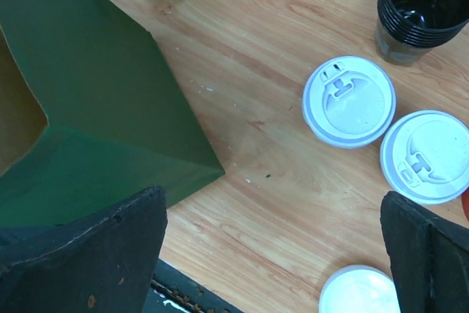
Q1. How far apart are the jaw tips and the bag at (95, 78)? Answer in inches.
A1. 6.0in.

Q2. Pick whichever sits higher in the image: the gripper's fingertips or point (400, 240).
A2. The gripper's fingertips.

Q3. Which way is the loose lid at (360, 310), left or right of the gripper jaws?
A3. Right.

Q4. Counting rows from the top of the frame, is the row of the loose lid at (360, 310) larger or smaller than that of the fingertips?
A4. Larger.

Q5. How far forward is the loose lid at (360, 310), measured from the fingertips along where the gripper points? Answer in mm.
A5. 34mm.

